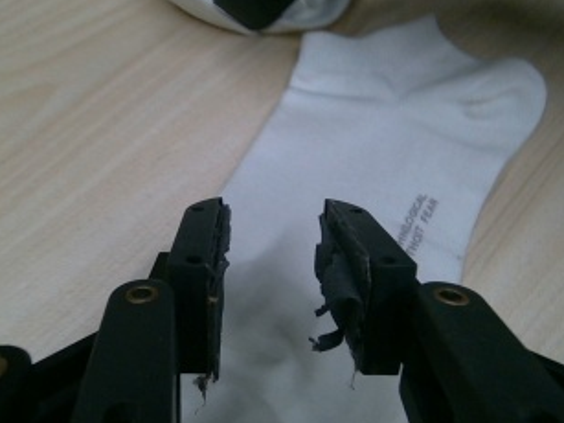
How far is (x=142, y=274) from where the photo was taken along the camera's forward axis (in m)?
0.124

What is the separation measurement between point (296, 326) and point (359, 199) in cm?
5.0

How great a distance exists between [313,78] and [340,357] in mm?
110

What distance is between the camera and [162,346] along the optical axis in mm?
56

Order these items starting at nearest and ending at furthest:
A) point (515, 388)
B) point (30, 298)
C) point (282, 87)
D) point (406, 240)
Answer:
1. point (515, 388)
2. point (30, 298)
3. point (406, 240)
4. point (282, 87)

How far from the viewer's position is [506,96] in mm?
172

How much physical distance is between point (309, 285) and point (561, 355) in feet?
0.251

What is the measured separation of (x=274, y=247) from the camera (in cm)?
13.2

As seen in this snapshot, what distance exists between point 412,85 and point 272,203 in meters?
0.081

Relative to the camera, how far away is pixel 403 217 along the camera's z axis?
0.466ft

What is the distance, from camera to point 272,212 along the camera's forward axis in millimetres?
138

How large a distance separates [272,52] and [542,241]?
12.5 centimetres

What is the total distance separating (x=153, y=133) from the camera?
0.487 feet

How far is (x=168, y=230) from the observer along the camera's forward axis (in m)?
0.132

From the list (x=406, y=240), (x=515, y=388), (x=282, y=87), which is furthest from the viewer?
(x=282, y=87)

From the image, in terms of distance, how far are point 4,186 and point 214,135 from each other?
0.255 ft

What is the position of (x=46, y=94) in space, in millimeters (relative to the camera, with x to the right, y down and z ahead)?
(-95, -47, 152)

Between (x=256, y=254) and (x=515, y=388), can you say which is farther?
(x=256, y=254)

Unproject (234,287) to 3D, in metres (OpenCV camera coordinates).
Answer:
(-0.015, 0.024, 0.125)

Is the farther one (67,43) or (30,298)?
(67,43)

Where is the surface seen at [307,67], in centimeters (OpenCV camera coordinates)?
(1.0, -6.1, 17.1)

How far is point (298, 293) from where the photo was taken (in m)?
0.127

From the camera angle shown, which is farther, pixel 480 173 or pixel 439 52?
pixel 439 52
